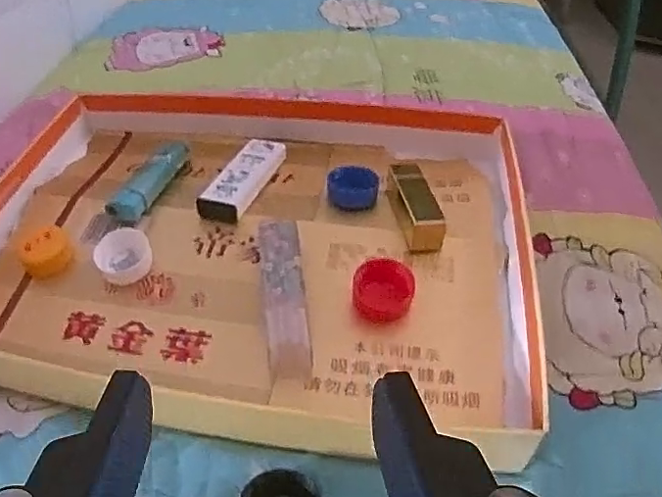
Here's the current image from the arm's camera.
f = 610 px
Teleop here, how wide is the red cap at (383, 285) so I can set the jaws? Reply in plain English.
For the red cap at (383, 285), the width is 31 millimetres.
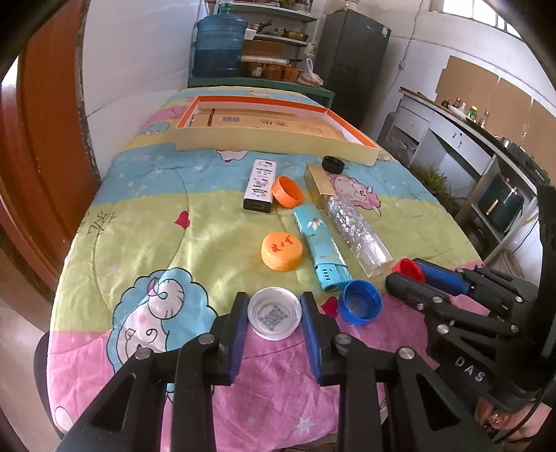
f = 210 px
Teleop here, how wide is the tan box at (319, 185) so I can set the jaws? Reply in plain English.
For the tan box at (319, 185), the width is 25 millimetres.
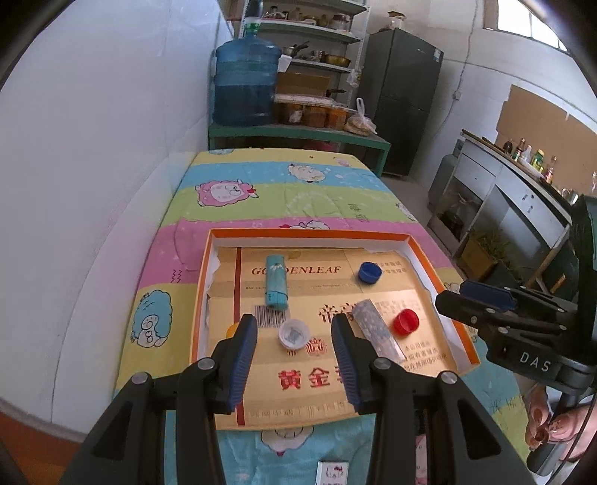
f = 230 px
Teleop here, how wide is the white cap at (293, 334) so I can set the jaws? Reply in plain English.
For the white cap at (293, 334), the width is 30 millimetres.
